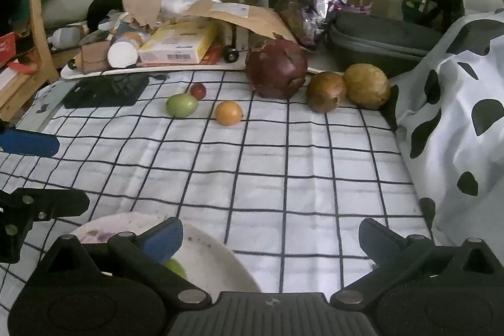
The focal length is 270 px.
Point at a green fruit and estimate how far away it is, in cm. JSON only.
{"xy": [180, 105], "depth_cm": 29.7}
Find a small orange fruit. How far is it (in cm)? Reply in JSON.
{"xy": [228, 111], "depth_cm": 29.0}
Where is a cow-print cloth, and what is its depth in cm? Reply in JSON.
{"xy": [475, 118], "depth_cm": 21.9}
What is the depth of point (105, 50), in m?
0.363
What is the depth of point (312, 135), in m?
0.289
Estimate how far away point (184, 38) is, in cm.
38.8
